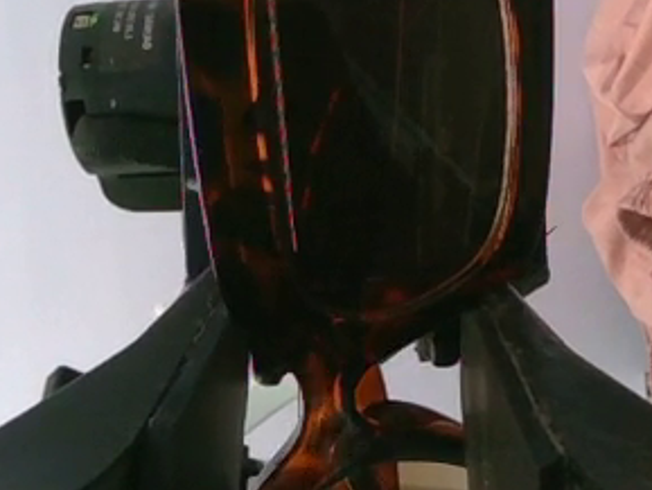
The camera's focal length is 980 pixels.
- Less than 7 in from the camera: is that where the point at (335, 294) is?
- Yes.
- Depth reading at the point at (258, 373)? Roughly is fine.
- 5 in from the camera.
- distance from the point at (23, 353) to the point at (571, 179)? Roughly is fine.
- Close to 20 in.
- Depth estimate for the point at (208, 41), please. Roughly is fine.
- Depth: 5 in.
- Camera-wise, the point at (571, 179) or the point at (238, 409), which is closer?
- It looks like the point at (238, 409) is nearer.
- Looking at this photo, what's the depth of the point at (459, 154)? Roughly is fine.
- Maybe 5 in.
